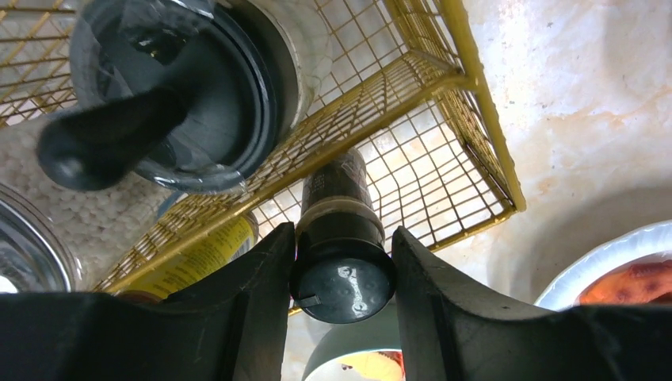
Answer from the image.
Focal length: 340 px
> Give me the depth of point x=232, y=230. Say it as you would aloud.
eight inches
> From the camera's point of view, is the dark bottle located at x=341, y=208 or point x=640, y=240 farther away?
point x=640, y=240
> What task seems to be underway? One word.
Grasping
> the depth at point x=153, y=170? Say it as you would aloud.
four inches
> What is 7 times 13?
Seven times thirteen is 91.
> depth from camera for point x=597, y=287
Say it as you would aloud.
eleven inches
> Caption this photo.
Gripper at a bottle in a gold wire rack
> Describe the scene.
Dark gripper fingers are around a dark-capped bottle at a gold wire rack on a pale, marbled surface. The rack also holds other containers, including one with a black lid and handle. Part of a white dish with something reddish-orange in it is visible at the right.
